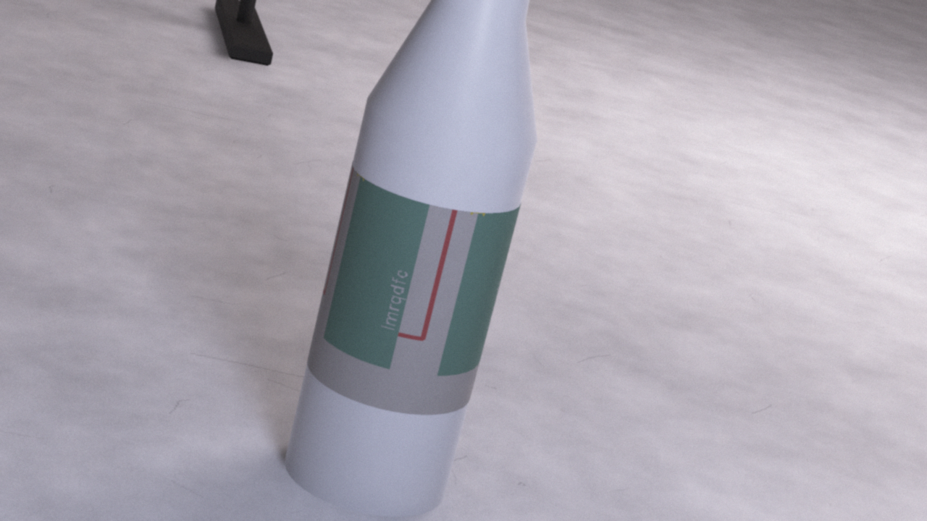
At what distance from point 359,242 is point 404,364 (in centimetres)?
4.4

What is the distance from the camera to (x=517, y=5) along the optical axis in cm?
57.1

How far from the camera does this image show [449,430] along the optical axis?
0.611m

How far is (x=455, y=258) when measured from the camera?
1.904ft

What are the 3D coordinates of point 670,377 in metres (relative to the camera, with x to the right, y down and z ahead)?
(0.097, 0.055, 0.814)

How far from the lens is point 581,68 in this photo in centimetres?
149.9

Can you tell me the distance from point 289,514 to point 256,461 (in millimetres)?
39

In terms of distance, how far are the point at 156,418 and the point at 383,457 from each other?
95 millimetres

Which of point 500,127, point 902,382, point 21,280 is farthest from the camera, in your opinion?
point 902,382

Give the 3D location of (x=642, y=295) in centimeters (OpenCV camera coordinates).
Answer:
(9.5, 1.9, 92.4)

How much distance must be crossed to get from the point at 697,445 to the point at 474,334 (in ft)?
0.589

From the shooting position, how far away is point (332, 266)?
1.974 feet

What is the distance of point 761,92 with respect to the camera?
1597mm

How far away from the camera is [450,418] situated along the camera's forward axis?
23.95 inches

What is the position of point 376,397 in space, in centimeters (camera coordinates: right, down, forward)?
(-3.0, 4.7, 59.4)

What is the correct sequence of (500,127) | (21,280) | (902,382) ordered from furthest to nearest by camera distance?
(902,382) → (21,280) → (500,127)

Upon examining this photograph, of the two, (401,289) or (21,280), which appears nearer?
(401,289)

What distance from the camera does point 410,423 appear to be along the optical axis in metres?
0.599

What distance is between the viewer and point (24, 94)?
3.302ft

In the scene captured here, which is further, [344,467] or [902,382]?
[902,382]

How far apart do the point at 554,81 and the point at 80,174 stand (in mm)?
599

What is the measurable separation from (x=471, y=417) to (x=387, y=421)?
11.9 cm
